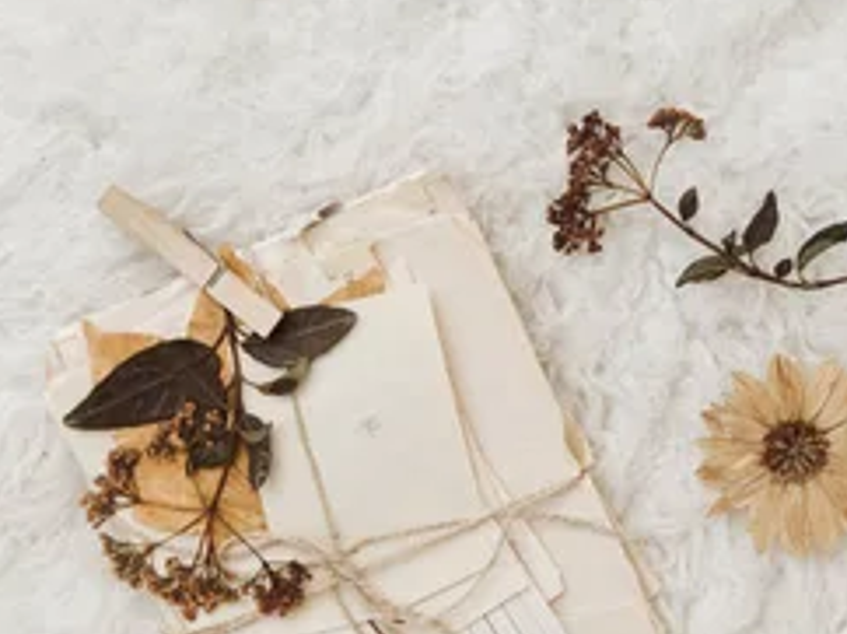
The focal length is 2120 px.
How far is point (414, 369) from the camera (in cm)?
66.2
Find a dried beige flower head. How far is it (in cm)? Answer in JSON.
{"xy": [796, 453], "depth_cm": 67.1}
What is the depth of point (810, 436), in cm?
67.1
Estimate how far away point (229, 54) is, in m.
0.68
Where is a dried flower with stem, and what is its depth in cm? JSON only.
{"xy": [638, 187], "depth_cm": 67.4}
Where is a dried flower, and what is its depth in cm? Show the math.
Position in the image: (194, 453)
Endpoints: (176, 607), (225, 250)
Apparent size = sqrt((225 - 176)^2 + (607 - 250)^2) = 360 px
Physical size ≈ 11.1 cm
Depth = focal length * physical size / apparent size = 2120 * 11.1 / 360 = 65.4 cm
